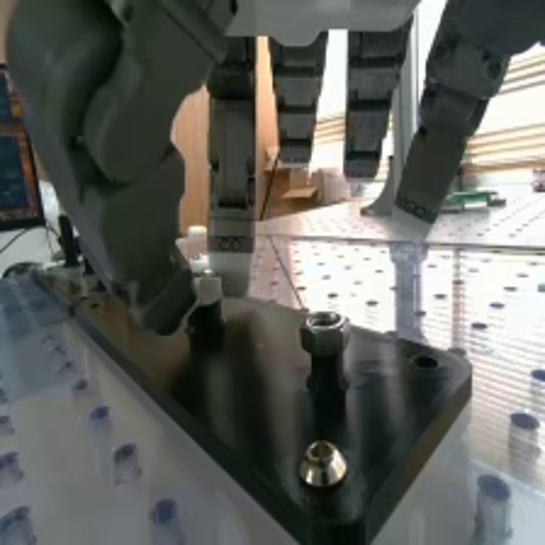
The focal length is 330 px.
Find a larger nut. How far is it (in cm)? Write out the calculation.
Location: (322, 334)
Edges: (300, 334), (349, 334)
Apparent size = 349 - 300 = 49 px
True size ≈ 1.3 cm
Depth = focal length * true size / apparent size = 330 * 1.3 / 49 = 8.8 cm
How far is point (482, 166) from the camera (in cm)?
221.0
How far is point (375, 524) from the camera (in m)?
0.062
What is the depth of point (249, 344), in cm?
12.7
